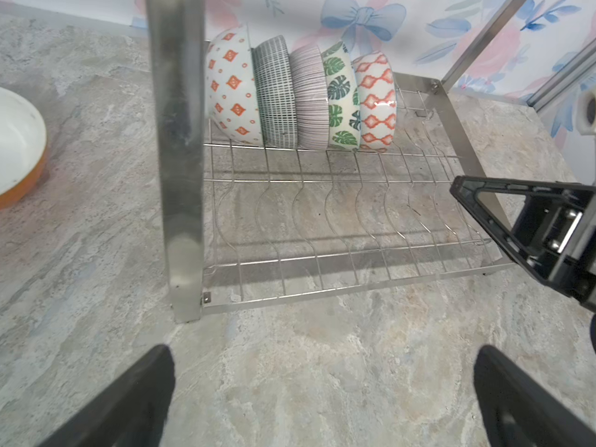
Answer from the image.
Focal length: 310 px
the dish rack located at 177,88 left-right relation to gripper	left
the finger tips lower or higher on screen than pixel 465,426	higher
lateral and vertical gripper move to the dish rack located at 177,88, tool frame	6.1 cm left; 6.1 cm up
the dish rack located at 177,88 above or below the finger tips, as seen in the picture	above
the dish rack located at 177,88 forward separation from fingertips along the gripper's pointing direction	7.3 cm
